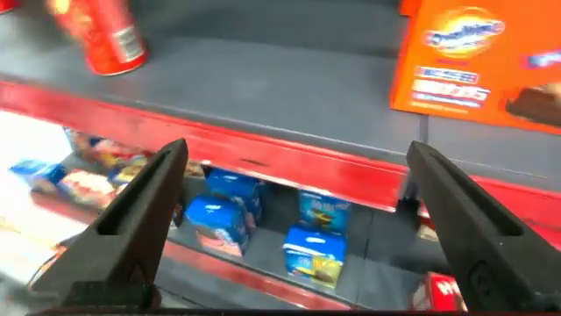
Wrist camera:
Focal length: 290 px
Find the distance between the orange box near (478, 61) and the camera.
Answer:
20.5cm
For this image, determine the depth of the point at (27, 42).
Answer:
41.3cm
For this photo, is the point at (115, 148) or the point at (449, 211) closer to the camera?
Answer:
the point at (449, 211)
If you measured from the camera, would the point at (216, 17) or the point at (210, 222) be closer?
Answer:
the point at (216, 17)
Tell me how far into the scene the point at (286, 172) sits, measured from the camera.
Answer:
26.4cm
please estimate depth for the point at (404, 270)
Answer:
56.4cm
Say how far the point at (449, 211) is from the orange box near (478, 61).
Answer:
16.7cm
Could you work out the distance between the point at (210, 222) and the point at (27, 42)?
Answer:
39.1cm
